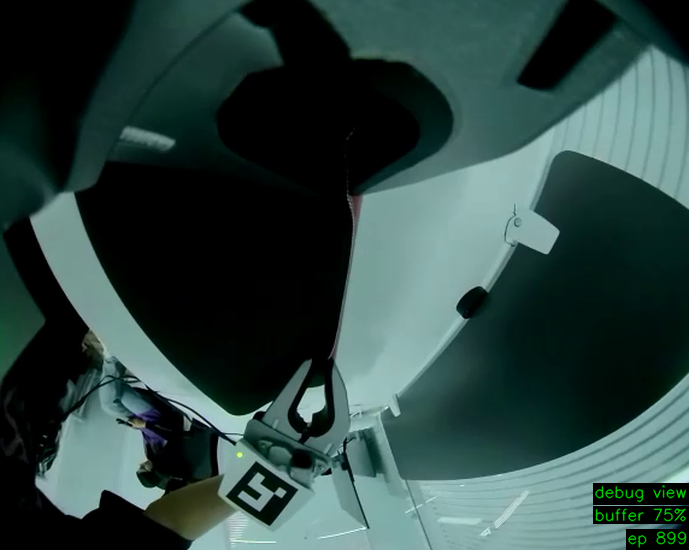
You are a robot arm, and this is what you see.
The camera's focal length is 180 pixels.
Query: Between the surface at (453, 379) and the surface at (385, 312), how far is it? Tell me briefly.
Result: The distance is about 21.0 centimeters.
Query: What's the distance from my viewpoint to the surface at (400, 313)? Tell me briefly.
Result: I'd say 22.2 centimeters.
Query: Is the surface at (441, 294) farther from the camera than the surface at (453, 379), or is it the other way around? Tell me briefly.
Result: The surface at (453, 379) is the farther one.
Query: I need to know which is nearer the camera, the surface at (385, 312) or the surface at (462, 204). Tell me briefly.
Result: The surface at (462, 204) is closer to the camera.
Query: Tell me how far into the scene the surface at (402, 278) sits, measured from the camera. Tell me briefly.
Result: Roughly 18.7 centimeters.
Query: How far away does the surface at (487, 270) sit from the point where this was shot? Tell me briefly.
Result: Roughly 21.3 centimeters from the viewpoint.
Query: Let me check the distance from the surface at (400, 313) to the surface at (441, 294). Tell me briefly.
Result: Roughly 6.0 centimeters.
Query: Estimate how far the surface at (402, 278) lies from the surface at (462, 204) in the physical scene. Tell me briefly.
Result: My estimate is 9.5 centimeters.
